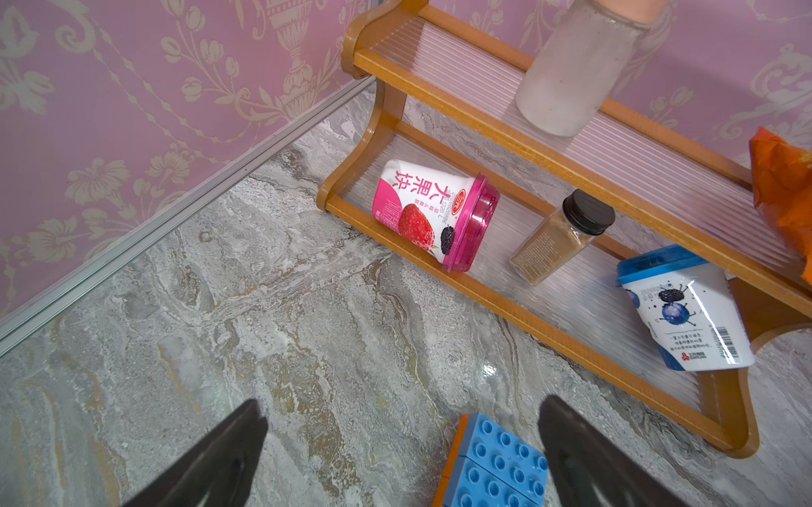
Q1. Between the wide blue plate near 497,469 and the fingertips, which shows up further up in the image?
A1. The fingertips

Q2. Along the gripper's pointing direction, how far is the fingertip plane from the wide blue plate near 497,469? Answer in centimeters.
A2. 5.6 centimeters

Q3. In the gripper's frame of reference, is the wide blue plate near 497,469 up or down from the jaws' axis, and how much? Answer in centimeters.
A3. Down by 14.2 centimeters

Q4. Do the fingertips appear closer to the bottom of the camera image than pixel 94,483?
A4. No

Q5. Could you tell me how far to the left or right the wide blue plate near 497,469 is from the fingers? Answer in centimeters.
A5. Right by 7.0 centimeters

